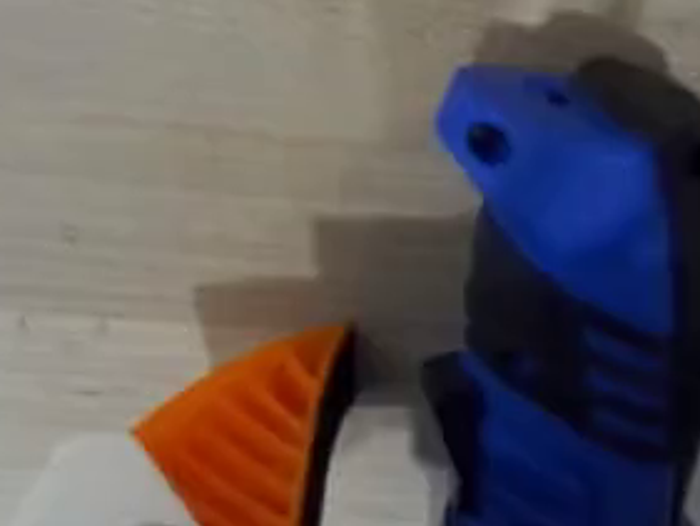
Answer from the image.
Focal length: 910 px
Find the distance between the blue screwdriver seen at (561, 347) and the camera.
~6.3 inches
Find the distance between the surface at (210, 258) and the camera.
~7.0 inches
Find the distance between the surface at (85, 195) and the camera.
~6.9 inches
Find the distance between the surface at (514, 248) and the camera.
~6.3 inches
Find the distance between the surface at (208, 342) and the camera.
~7.5 inches
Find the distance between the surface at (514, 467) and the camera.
~6.7 inches
